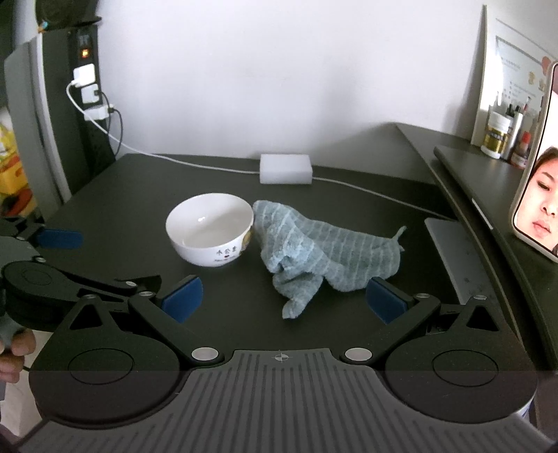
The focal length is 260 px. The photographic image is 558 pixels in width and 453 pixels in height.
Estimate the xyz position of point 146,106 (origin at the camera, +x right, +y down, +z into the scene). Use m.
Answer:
(-0.382, -0.346, 0.595)

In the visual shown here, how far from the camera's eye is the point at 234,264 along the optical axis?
35.2 cm

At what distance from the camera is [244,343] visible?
9.87 inches

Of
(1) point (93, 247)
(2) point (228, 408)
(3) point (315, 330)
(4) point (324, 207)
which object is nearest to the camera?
(2) point (228, 408)

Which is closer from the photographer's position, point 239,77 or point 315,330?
point 315,330

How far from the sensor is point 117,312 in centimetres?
7.3

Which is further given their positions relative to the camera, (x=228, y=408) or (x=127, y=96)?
(x=127, y=96)

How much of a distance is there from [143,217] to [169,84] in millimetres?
375

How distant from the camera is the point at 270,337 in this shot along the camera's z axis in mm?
258

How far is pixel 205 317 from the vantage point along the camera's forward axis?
0.274m

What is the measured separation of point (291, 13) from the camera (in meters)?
0.410

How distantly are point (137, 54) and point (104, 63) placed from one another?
0.145m

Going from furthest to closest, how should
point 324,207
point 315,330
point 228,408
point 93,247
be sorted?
point 324,207, point 93,247, point 315,330, point 228,408

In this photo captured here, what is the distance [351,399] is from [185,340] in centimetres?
4.7

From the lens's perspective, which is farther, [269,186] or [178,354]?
[269,186]

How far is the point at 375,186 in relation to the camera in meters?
0.575

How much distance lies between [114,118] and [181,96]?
0.869 ft

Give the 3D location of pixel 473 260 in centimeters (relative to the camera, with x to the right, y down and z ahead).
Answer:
(32.0, 5.2, 34.7)

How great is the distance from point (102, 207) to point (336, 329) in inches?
20.88

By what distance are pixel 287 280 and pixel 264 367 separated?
0.831 feet

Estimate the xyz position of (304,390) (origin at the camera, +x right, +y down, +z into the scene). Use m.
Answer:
(0.005, 0.034, 0.047)

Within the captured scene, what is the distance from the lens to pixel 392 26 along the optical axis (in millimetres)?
387

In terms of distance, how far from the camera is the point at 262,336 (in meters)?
0.259
